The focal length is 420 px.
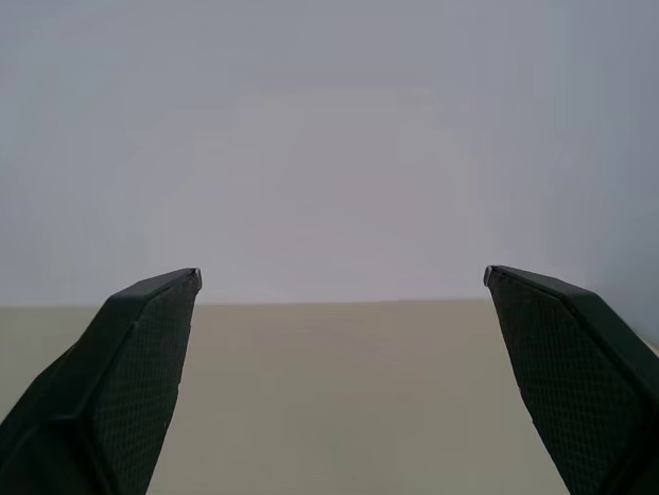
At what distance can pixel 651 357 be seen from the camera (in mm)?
61

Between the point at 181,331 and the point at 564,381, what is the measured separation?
3.01 inches

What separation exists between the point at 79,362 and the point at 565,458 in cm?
8.1

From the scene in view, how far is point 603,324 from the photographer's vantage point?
0.221ft

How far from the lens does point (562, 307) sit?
7.3 cm

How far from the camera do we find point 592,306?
7.1cm

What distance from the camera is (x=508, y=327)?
0.09 m

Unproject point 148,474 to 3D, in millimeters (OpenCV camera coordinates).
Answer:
(-33, 41, 74)

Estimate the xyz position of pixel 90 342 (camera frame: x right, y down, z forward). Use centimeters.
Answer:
(-3.7, 1.5, 6.3)

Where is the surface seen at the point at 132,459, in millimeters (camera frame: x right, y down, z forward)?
(-32, 34, 67)

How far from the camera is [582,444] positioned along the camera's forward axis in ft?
0.22

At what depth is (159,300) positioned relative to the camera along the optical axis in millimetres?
78

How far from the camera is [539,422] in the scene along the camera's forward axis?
0.08 meters

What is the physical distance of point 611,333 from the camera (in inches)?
2.59
